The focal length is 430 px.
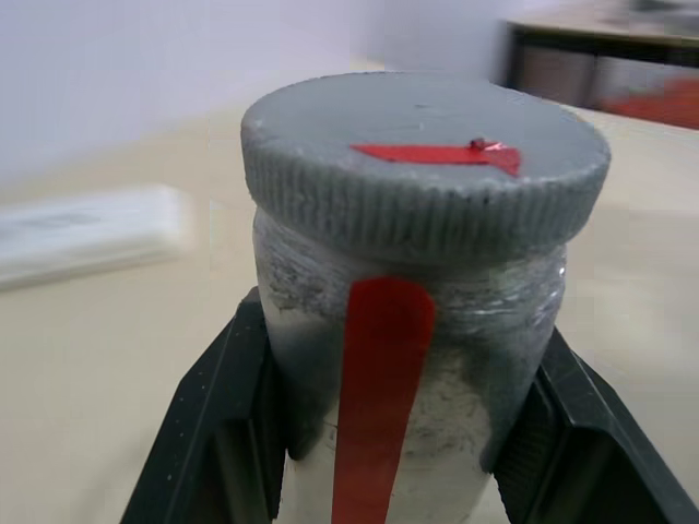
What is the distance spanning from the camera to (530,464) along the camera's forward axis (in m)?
0.064

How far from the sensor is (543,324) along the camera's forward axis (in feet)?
0.191

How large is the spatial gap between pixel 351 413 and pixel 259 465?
0.016 meters

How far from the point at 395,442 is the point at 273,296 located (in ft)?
0.089

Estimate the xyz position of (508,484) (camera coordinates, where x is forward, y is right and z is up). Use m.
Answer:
(0.070, 0.026, -0.036)

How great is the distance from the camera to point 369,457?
6.4cm

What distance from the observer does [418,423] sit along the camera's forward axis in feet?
0.194

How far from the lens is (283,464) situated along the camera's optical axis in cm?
7.3

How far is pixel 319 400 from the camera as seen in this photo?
61 millimetres

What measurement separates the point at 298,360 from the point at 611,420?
44mm

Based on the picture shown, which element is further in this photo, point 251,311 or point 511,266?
point 251,311

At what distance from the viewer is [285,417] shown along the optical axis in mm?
71

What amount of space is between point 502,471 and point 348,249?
0.162ft

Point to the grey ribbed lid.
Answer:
[426, 165]

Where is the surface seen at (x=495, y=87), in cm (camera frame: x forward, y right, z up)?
(7.4, 2.5, 3.1)

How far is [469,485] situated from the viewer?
0.230 feet
